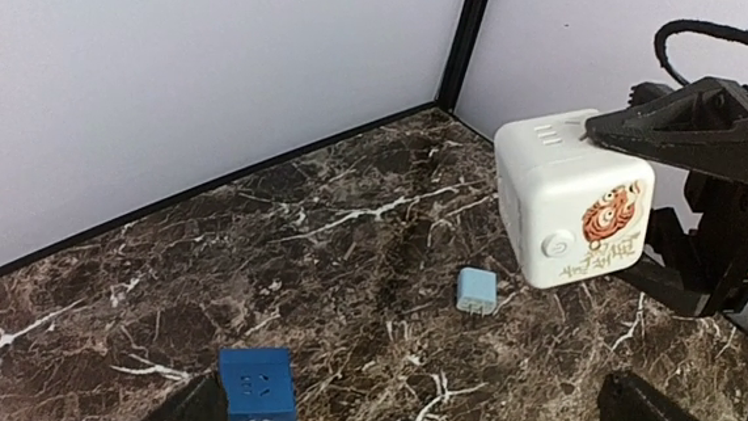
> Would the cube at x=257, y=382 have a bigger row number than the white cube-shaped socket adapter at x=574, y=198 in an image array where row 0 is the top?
Yes.
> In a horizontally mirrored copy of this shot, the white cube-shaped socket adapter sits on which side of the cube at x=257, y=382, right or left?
Left.
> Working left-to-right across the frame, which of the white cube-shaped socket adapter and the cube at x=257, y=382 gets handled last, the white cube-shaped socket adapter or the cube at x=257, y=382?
The white cube-shaped socket adapter.
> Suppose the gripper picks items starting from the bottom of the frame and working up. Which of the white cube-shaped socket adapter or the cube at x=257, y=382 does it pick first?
The cube.
